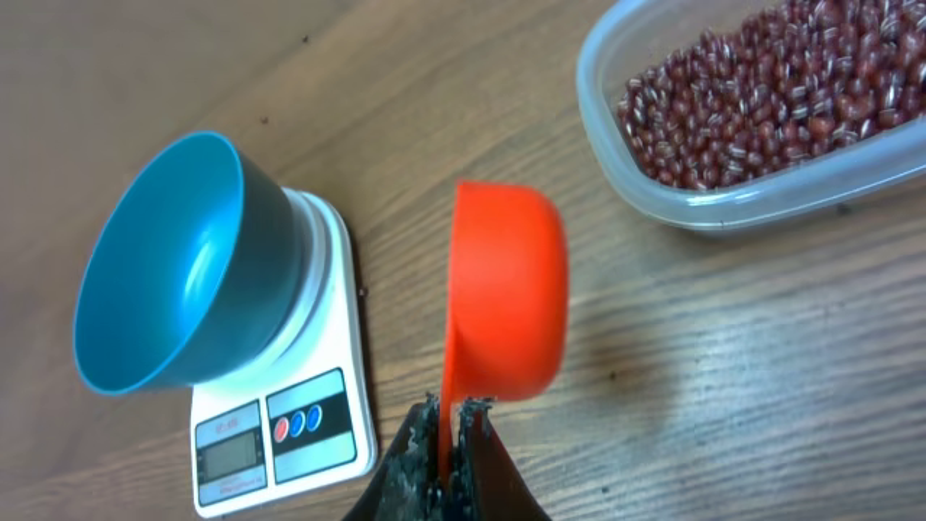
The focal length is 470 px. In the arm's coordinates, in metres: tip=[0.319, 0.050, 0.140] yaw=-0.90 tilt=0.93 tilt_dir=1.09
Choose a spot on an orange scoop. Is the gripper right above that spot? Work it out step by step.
Orange scoop: pixel (507, 291)
Where the gripper would land: (615, 443)
Gap right in the picture: about 0.013 m, after correcting for the viewing angle (in raw pixels, the point is left of the landing spot)
Gap up in the picture: about 0.025 m
Picture right, in the arm's axes = (cos(yaw), sin(yaw)) = (cos(-0.90), sin(-0.90)) = (0.622, -0.783)
Picture up, in the arm's axes = (-sin(yaw), cos(yaw)) = (0.783, 0.622)
Move = gap right * picture right + gap up * picture up = 0.013 * (0.622, -0.783) + 0.025 * (0.783, 0.622) = (0.028, 0.005) m
Target = tip + move = (0.319, 0.050) + (0.028, 0.005) = (0.347, 0.055) m
Distance to move = sqrt(0.028^2 + 0.005^2) = 0.028 m
Lined up (within 0.02 m)? 0.028 >= 0.02, so no
